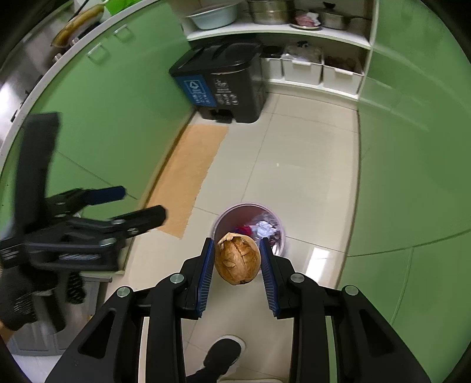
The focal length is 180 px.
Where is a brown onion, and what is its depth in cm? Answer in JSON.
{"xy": [237, 258], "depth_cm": 11.5}
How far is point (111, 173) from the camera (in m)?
0.604
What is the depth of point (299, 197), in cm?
69.6
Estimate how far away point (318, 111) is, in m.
0.811
